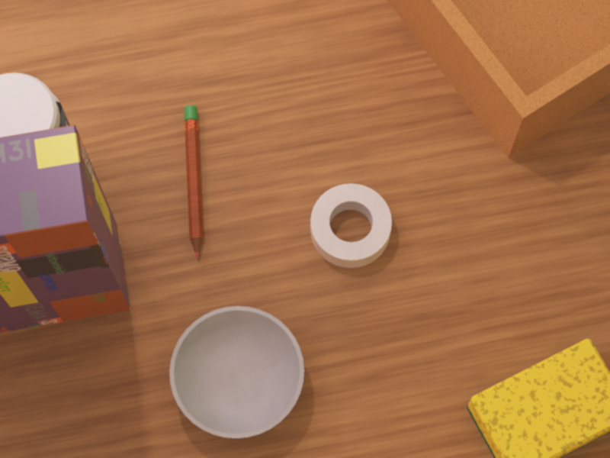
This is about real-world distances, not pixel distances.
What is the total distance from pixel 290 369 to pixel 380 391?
0.220ft

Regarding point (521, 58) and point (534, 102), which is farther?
point (521, 58)

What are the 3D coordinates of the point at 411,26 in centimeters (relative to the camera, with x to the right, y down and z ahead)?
(8.3, -15.8, 103.4)

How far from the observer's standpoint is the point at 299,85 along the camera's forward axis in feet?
3.368

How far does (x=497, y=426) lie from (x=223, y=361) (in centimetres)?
19.9

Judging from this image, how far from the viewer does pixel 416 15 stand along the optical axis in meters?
1.010

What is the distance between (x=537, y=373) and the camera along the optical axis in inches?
36.25

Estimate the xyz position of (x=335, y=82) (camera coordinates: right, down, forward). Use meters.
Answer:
(0.024, -0.114, 1.027)

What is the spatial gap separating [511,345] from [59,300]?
32.3 centimetres

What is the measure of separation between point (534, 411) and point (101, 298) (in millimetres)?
311

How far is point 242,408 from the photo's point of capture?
94.1 cm

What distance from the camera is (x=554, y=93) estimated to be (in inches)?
37.06

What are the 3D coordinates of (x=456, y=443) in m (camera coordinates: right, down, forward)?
(0.107, 0.151, 0.936)

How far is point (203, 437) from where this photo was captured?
938 millimetres

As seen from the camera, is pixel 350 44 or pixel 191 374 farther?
pixel 350 44

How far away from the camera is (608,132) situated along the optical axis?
1.013 m

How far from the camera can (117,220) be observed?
99.1 cm

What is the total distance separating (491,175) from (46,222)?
36.8 cm

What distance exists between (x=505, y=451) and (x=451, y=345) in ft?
0.305

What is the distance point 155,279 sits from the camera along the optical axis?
976mm
